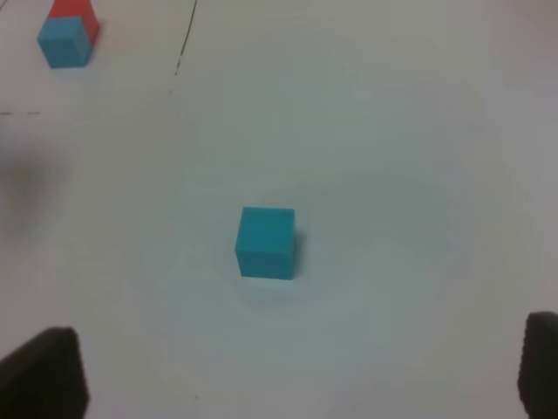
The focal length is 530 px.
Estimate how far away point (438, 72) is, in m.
0.56
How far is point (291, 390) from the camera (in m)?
0.36
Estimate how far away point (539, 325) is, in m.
0.11
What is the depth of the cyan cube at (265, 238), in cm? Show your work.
Actual size ≈ 5.3 cm
Opposite edges: (264, 277), (267, 208)
Apparent size = √((267 - 264)² + (277 - 208)²) = 69 px
Distance = focal length × actual size / apparent size = 530 × 5.3 / 69 = 40.7 cm
